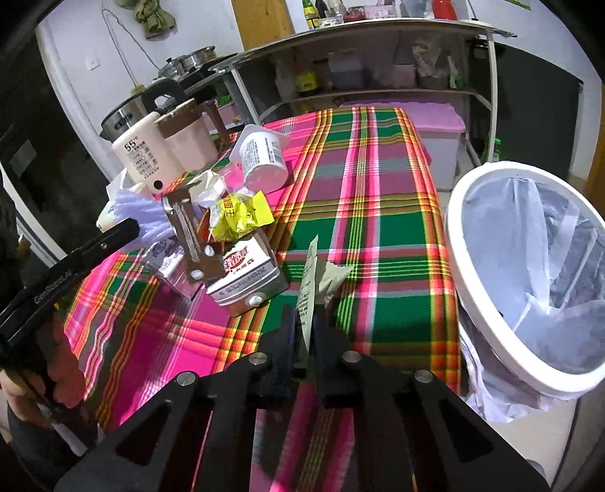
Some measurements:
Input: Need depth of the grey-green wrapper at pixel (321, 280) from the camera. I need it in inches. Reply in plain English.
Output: The estimated depth of the grey-green wrapper at pixel (321, 280) from the camera is 5.6 inches.
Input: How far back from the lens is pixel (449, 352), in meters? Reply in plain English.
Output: In camera coordinates, pixel (449, 352) has a depth of 0.106 meters.
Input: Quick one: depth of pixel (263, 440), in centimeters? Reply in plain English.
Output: Pixel (263, 440) has a depth from the camera of 10.6 centimeters.
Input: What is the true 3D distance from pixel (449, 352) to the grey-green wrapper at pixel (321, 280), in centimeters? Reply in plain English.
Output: The direct distance between pixel (449, 352) and the grey-green wrapper at pixel (321, 280) works out to 9.1 centimeters.
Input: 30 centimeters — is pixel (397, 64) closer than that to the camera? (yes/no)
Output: no
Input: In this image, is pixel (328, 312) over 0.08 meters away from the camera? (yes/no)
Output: yes
